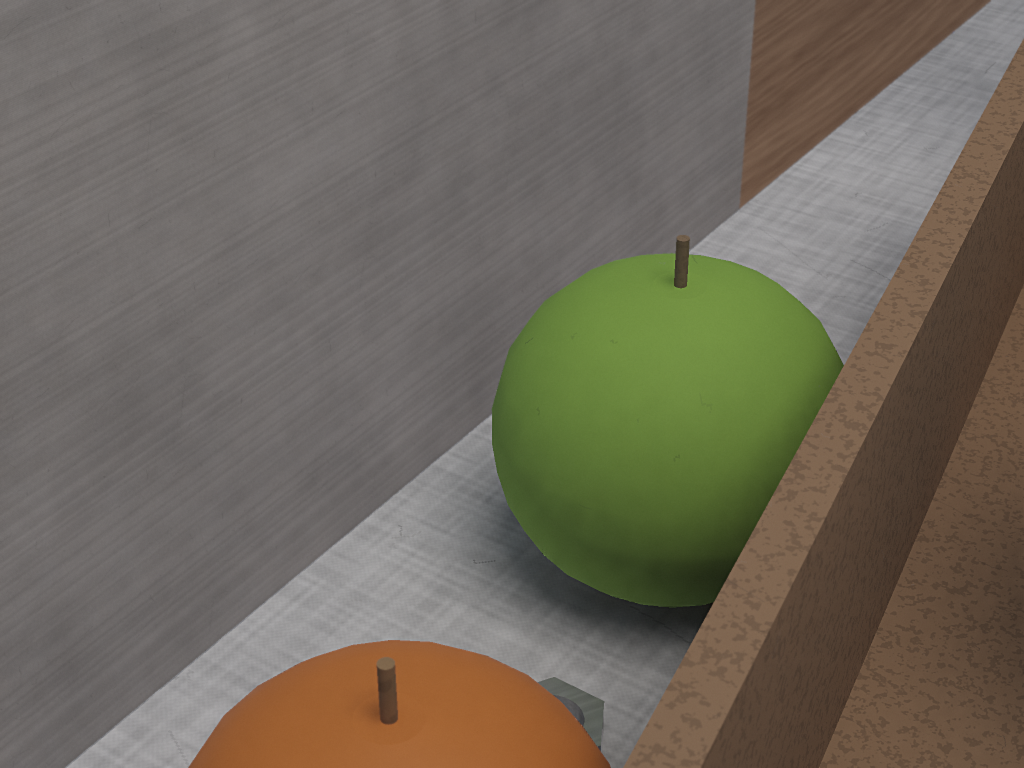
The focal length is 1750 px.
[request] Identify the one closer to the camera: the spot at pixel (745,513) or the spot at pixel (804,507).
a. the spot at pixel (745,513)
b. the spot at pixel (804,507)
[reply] b
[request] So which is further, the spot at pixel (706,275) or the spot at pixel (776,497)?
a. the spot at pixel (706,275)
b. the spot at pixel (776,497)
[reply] a
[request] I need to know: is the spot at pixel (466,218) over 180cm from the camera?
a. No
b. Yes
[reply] a
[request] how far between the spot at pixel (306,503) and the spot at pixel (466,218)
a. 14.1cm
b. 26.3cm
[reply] a
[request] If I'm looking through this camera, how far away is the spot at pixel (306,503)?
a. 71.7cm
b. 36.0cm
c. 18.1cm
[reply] a
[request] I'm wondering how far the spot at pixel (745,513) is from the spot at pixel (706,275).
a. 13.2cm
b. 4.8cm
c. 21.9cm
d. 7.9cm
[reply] b
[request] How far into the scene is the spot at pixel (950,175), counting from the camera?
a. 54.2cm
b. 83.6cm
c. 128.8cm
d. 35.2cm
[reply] d
